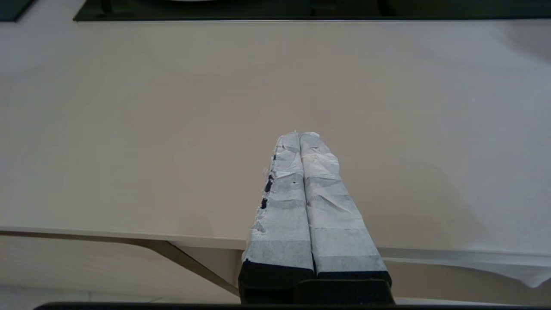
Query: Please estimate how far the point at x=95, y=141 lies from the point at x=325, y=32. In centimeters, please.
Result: 29
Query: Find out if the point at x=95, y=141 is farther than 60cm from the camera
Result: no
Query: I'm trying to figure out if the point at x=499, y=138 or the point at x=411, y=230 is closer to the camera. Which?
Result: point at x=411, y=230
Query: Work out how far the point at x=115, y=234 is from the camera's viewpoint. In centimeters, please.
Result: 23
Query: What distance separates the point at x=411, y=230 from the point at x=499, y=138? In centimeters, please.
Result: 13
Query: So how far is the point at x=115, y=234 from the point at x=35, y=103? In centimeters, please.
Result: 20
